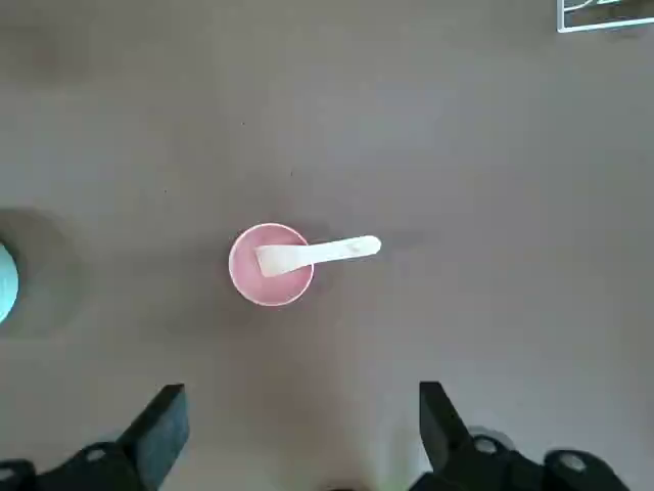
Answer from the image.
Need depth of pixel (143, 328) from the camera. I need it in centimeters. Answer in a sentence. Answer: It's roughly 63.1 cm from the lens.
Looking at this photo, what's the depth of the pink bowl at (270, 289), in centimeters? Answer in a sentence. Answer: It's about 58.8 cm away.
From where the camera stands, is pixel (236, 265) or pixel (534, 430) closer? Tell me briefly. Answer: Pixel (236, 265).
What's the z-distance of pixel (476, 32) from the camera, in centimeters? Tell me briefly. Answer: Estimated at 56.1 cm.
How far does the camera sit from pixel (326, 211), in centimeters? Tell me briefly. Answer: About 60.5 cm from the camera.
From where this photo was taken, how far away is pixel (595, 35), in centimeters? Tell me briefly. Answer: Roughly 56.4 cm from the viewpoint.
